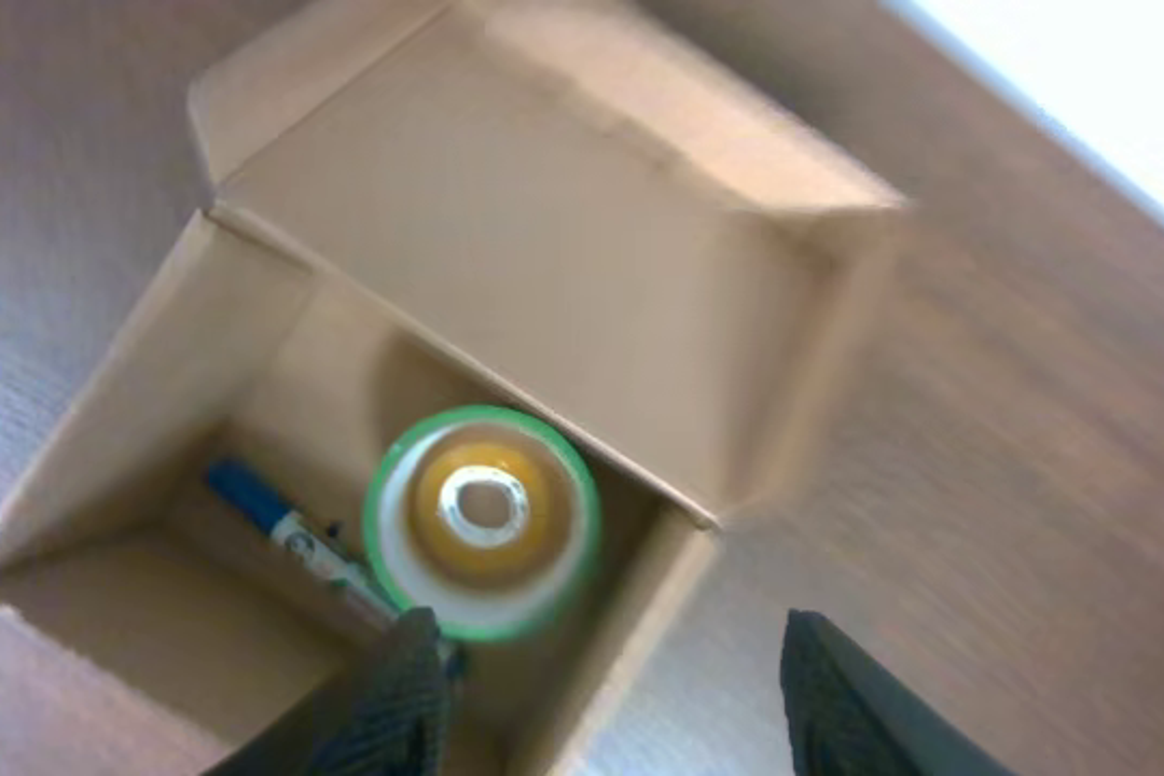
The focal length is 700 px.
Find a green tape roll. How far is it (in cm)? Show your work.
Location: (481, 615)
Opposite edges: (382, 461), (582, 580)
Apparent span = sqrt((582 - 382)^2 + (580 - 461)^2) = 233 px
Real span: about 9.6 cm
Depth = focal length * real span / apparent span = 700 * 9.6 / 233 = 28.8 cm
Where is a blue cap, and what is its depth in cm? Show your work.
Location: (231, 477)
Opposite edges: (214, 465), (279, 518)
Apparent span = sqrt((279 - 214)^2 + (518 - 465)^2) = 84 px
Real span: about 3.7 cm
Depth = focal length * real span / apparent span = 700 * 3.7 / 84 = 30.8 cm
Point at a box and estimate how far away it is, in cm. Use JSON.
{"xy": [501, 233], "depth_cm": 25.8}
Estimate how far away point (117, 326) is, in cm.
30.7
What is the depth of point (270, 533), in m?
0.304
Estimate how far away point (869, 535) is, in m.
0.339
